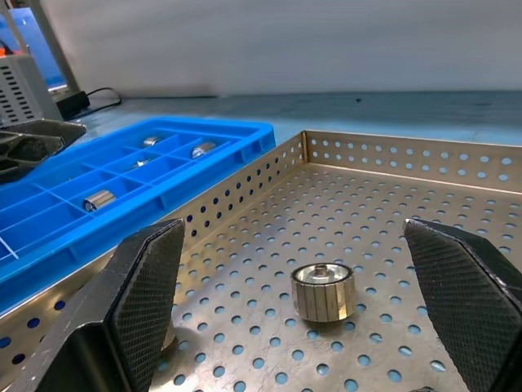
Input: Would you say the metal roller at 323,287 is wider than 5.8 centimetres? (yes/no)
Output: no
